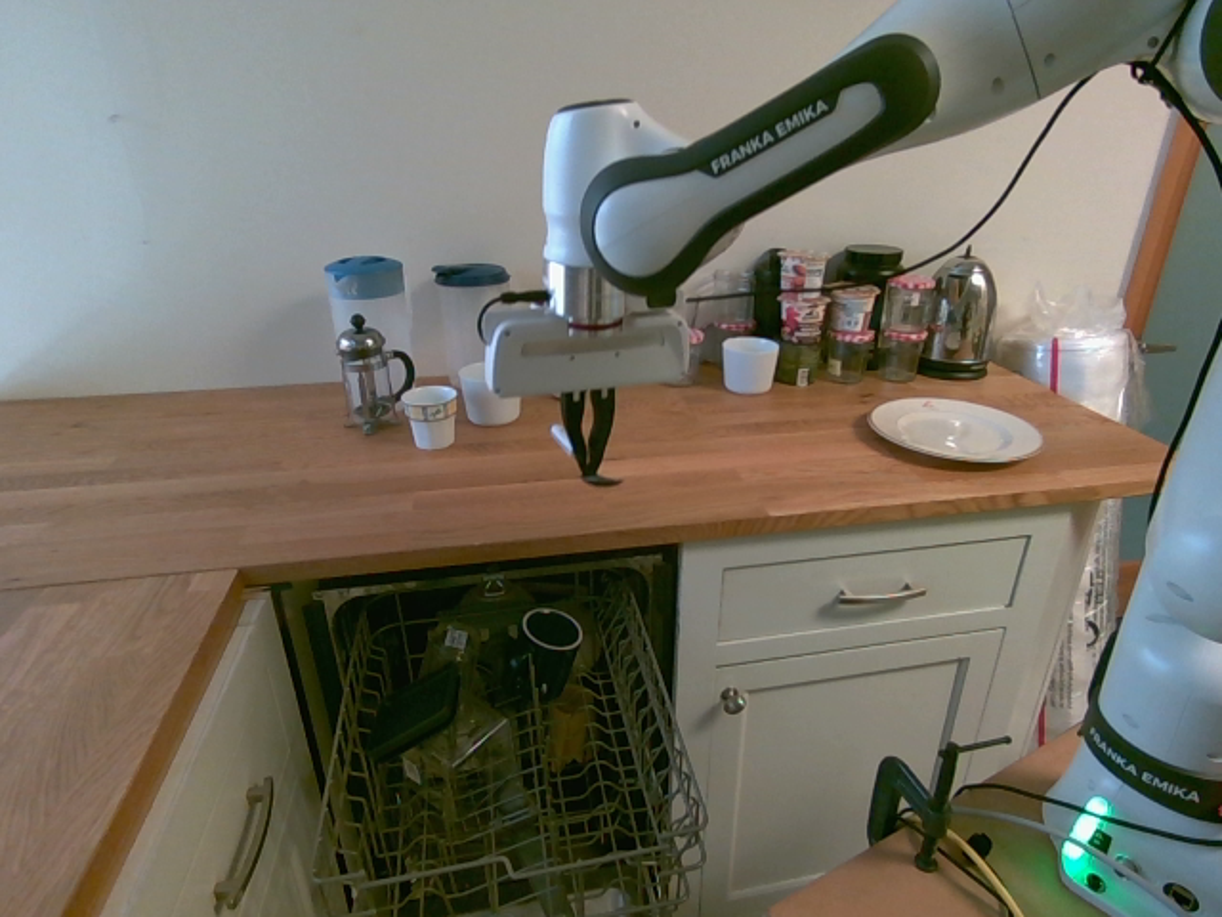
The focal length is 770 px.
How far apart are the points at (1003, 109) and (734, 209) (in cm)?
19.0
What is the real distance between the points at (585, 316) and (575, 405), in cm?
10.0
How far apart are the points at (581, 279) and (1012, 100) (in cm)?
35.2
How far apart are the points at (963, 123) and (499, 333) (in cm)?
40.7
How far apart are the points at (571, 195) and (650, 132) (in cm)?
8.3
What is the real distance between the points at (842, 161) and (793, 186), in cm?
3.5
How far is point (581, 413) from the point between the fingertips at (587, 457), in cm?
6.0
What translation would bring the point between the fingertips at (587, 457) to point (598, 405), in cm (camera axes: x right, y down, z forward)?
1.3, -5.3, -3.7
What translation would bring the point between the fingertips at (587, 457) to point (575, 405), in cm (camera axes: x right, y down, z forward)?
-1.0, -5.2, -4.6
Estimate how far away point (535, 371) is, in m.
0.737
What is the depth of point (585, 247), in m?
0.591
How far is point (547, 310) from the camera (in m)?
0.720
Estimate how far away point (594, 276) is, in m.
0.686
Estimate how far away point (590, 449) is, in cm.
81.5
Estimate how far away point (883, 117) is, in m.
0.494
